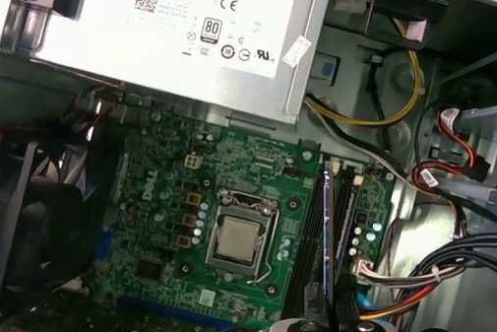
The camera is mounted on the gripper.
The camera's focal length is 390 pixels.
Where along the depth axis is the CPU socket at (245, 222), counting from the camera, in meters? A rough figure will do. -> 0.32 m.
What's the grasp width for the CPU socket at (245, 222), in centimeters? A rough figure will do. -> Best guess: 5 cm.
